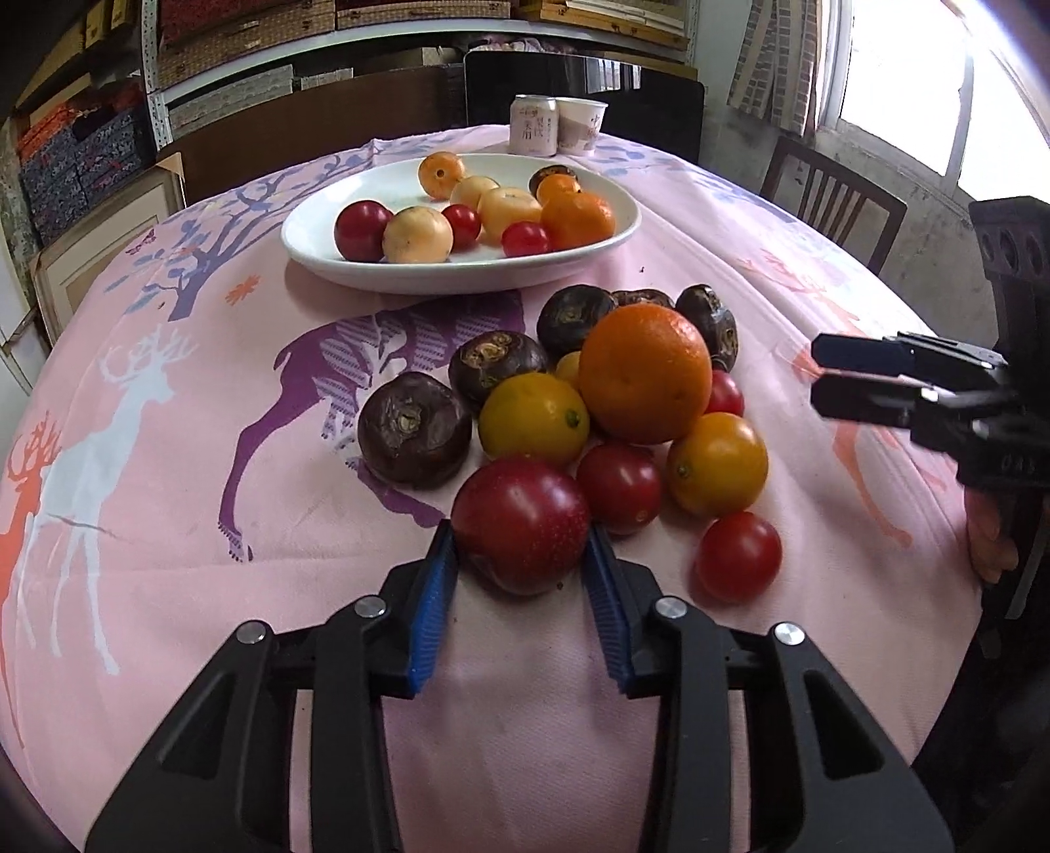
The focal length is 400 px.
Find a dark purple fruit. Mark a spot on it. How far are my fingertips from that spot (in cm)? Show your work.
Where the fingertips would meet: pixel (518, 537), depth ≈ 13.1 cm
Dark purple fruit: pixel (413, 428), depth ≈ 13.7 cm
Forward = object depth − fingertip depth = 13.7 − 13.1 = 0.6 cm
Right of the fingertips ≈ -3.6 cm
Down from the fingertips ≈ -3.6 cm
Total distance = √(forward² + right² + down²) = √(0.6² + (-3.6)² + (-3.6)²) = 5.1 cm
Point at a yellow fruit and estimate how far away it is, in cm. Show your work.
Location: (537, 416)
Opposite edges: (481, 411), (588, 424)
Size in pixels = √((588 − 481)² + (424 − 411)²) = 108 px
Physical size ≈ 3.6 cm
Depth = focal length × physical size ÷ size in pixels = 400 × 3.6 ÷ 108 = 13.3 cm
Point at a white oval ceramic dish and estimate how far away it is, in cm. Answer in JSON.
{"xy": [476, 271], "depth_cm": 17.4}
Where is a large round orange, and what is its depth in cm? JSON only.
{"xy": [643, 380], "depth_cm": 11.0}
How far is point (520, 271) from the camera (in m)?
0.18
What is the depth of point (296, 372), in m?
0.18
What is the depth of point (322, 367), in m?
0.18
